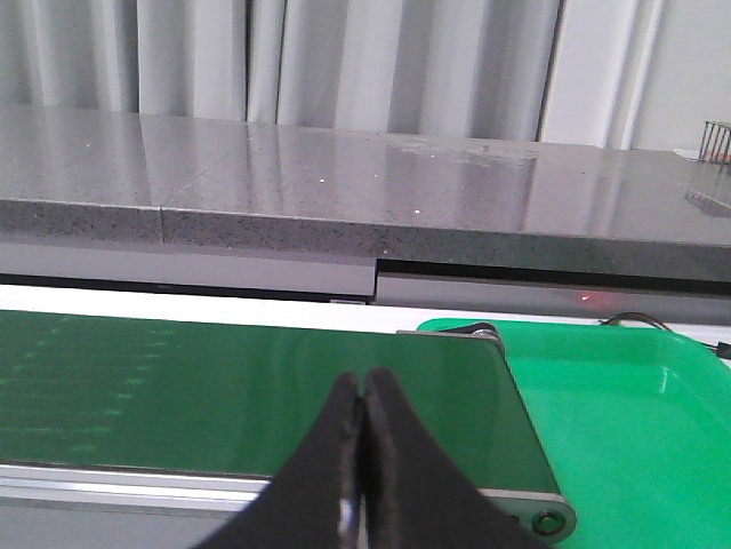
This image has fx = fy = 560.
- Which has the lower depth value, the point at column 543, row 34 or the point at column 636, row 452? Answer in a sentence.
- That would be the point at column 636, row 452.
- What's the camera's distance to the point at column 497, row 312? Answer in a sentence.
- The camera is 0.61 meters from the point at column 497, row 312.
- Could you estimate how far the point at column 181, row 31 is from the camera? Tell me briefly.
- Maybe 1.08 meters.
- For this image, is the camera closer to the point at column 567, row 66 or not, when compared with the point at column 536, row 343? Reply YES or NO.
- NO
- In this picture, how far from the camera is the point at column 505, row 287? Answer in a sentence.
- The camera is 0.60 meters from the point at column 505, row 287.
- Between the point at column 181, row 31 and the point at column 497, row 312, what's the distance? Answer in a sentence.
- I'd say 0.84 meters.
- How far from the point at column 636, row 452 is the point at column 543, row 34? Tell me briefly.
- Looks like 0.89 meters.
